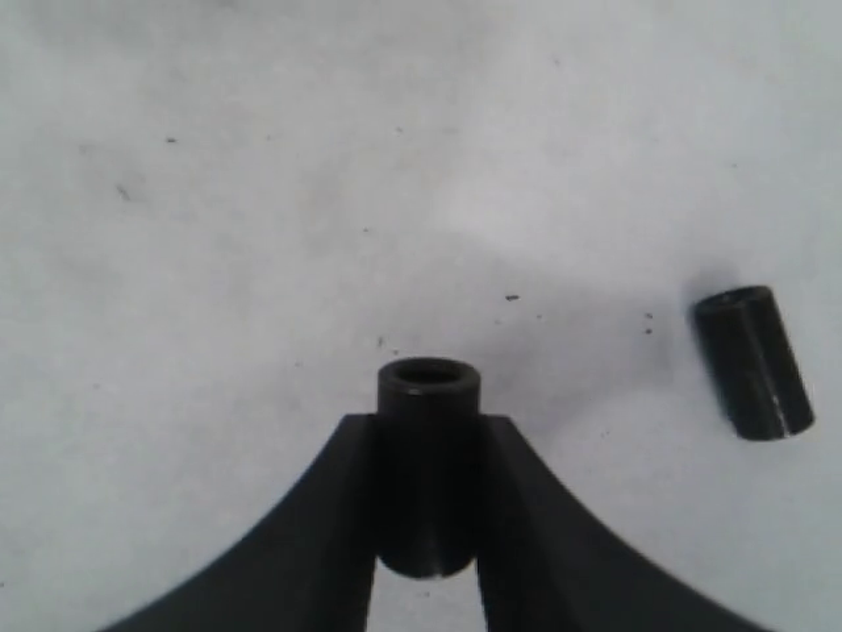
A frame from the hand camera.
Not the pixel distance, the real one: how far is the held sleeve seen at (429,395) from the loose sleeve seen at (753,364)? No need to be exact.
10 cm
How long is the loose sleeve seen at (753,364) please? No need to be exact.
4 cm
